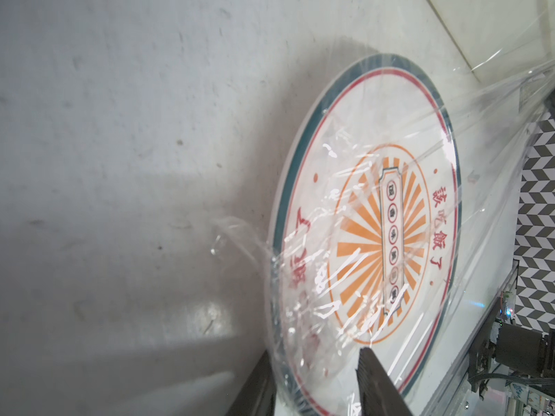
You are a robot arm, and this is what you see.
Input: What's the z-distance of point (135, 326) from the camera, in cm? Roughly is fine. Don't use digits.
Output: seven centimetres
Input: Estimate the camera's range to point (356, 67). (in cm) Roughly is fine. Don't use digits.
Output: ten centimetres
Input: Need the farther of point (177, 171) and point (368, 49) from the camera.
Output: point (368, 49)
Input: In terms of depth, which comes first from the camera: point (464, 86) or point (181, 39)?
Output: point (181, 39)
